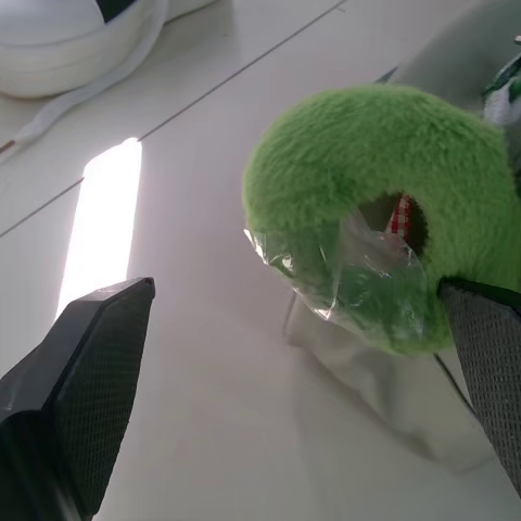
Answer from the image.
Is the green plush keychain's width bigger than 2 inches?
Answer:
yes
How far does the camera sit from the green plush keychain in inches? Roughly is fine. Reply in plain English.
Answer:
3 inches or so.
